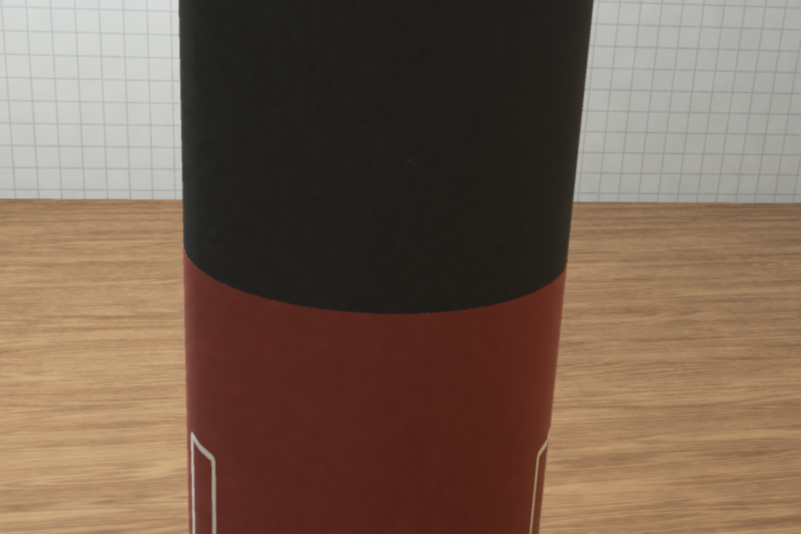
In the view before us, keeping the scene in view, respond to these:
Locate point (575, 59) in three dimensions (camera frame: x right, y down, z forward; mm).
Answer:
(35, -42, 224)

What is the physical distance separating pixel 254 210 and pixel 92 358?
1854 mm

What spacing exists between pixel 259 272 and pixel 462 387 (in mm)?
47

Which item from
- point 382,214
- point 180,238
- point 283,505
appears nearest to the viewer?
point 382,214

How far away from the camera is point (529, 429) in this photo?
0.248m

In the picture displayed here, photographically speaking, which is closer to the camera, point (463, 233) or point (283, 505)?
point (463, 233)

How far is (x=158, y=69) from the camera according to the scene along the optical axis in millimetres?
2807

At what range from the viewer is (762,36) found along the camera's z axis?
117.85 inches

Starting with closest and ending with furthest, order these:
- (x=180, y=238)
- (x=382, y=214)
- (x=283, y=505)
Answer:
(x=382, y=214), (x=283, y=505), (x=180, y=238)

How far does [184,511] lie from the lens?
1.542 meters

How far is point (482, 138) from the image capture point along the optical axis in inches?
8.33

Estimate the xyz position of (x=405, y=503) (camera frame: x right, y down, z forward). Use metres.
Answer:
(0.001, 0.049, 0.234)

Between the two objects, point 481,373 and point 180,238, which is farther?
point 180,238

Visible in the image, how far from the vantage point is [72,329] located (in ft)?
6.913

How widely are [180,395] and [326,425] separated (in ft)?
5.548

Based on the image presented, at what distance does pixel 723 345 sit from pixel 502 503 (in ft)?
6.658

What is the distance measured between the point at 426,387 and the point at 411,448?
1.4 centimetres

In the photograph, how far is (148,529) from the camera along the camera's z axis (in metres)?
1.496

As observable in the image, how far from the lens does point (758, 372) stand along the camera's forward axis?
206.6 centimetres

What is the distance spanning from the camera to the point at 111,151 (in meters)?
2.861

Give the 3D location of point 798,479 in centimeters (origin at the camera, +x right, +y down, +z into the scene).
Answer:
(60.4, 32.3, 170.2)
